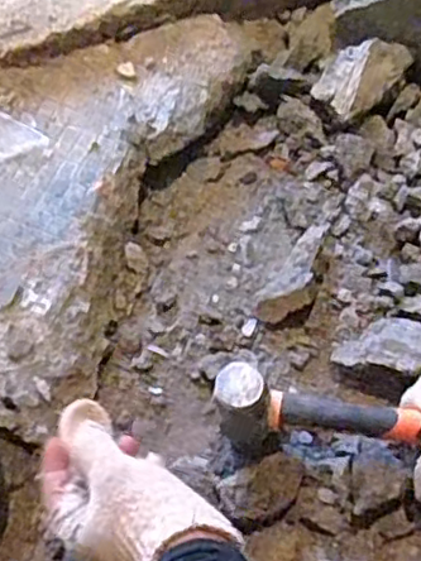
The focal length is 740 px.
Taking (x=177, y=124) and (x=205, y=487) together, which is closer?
(x=205, y=487)

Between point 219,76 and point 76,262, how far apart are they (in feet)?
0.775

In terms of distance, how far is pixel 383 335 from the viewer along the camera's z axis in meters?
0.631

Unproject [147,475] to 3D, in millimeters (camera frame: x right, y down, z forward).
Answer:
(-39, 124, 490)

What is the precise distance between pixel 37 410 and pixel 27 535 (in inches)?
3.88

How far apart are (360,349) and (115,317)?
0.227 metres

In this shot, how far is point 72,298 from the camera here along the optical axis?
65.8cm

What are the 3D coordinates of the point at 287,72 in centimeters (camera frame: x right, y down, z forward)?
(7.8, -21.2, 73.9)

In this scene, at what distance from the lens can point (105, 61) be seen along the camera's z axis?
0.750m

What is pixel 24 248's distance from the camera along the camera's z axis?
0.682 metres

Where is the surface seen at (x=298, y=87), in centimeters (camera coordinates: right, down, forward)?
(9.2, -20.0, 75.1)

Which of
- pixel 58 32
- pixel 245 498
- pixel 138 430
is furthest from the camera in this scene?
pixel 58 32

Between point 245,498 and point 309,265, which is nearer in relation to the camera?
point 245,498

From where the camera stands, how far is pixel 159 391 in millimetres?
668

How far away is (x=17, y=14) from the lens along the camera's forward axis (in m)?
0.744

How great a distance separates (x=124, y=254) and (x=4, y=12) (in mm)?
278

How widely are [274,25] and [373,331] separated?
37.2 cm

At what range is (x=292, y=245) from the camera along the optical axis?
2.313 ft

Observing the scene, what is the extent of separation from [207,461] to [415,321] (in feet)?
0.708

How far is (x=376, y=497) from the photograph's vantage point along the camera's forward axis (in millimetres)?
573

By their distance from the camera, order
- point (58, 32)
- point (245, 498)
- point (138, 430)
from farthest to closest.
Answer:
point (58, 32)
point (138, 430)
point (245, 498)

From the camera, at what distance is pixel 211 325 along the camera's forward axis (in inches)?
26.95

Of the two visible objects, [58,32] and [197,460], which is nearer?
[197,460]
